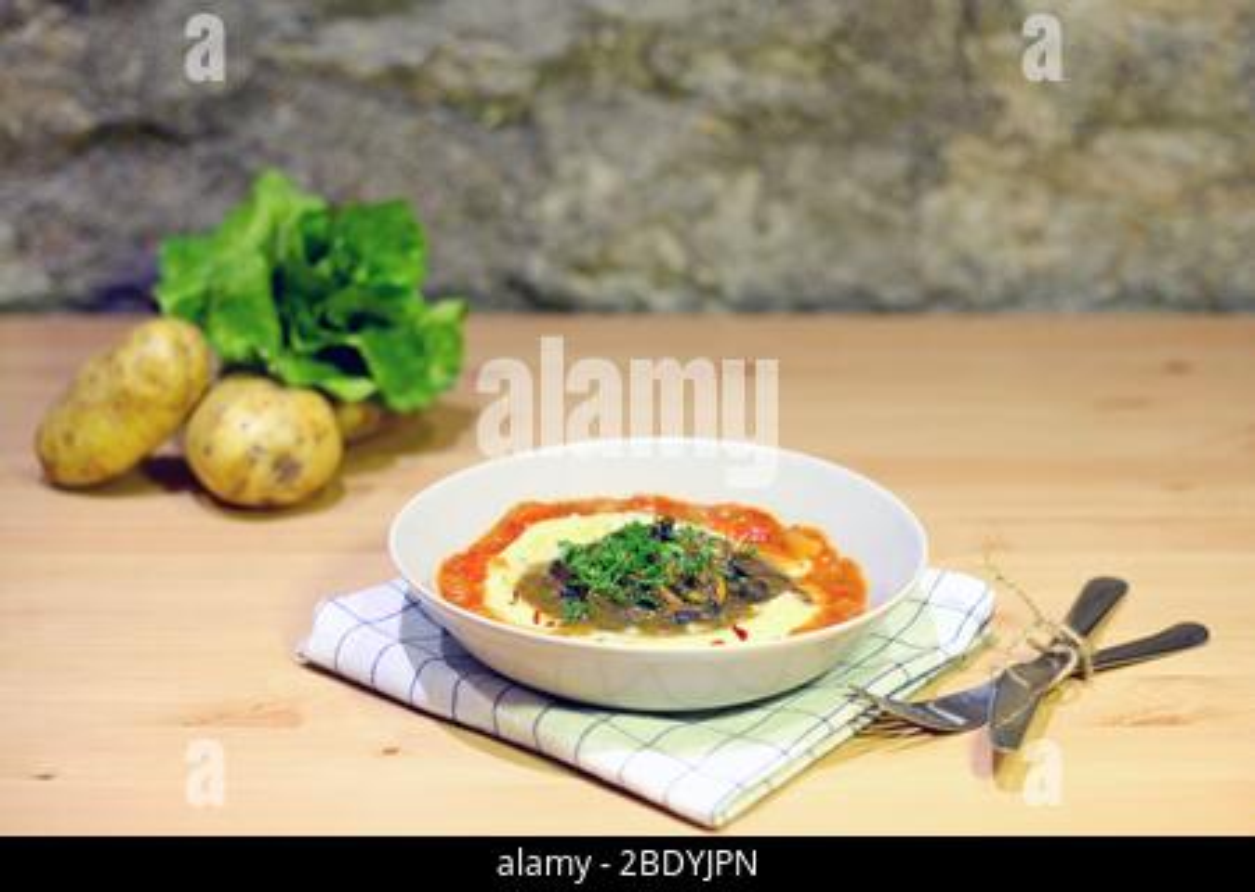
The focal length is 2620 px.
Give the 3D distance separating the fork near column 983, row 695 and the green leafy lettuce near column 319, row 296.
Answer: Roughly 1.5 ft.
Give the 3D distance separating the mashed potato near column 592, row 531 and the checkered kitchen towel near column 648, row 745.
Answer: Roughly 0.5 ft.
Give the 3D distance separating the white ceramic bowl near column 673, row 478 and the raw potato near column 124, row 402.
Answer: Roughly 0.9 ft.
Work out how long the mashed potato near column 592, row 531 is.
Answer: Roughly 0.5 ft.
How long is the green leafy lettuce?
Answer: Roughly 0.5 ft.
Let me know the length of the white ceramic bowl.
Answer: Roughly 0.8 ft.
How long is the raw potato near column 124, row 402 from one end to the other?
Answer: Roughly 0.3 ft.
